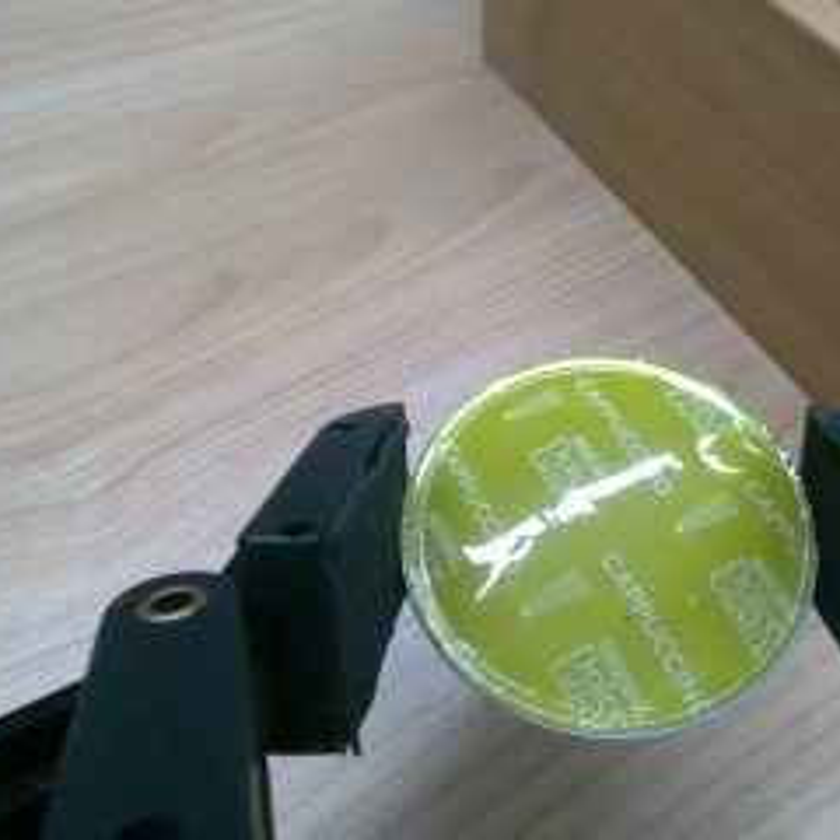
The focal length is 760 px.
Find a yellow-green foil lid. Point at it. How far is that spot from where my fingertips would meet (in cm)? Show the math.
Where the fingertips would meet: at (593, 470), depth: about 11.4 cm
Yellow-green foil lid: at (607, 533), depth: about 8.4 cm
Forward = object depth - fingertip depth = 8.4 - 11.4 = -3.0 cm
Right of the fingertips: about -0.1 cm
Down from the fingertips: about 0.5 cm
Distance = sqrt(forward^2 + right^2 + down^2) = sqrt((-3.0)^2 + (-0.1)^2 + 0.5^2) = 3.0 cm
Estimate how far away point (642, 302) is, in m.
0.203
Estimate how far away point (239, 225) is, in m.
0.209
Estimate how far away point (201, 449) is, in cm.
17.1
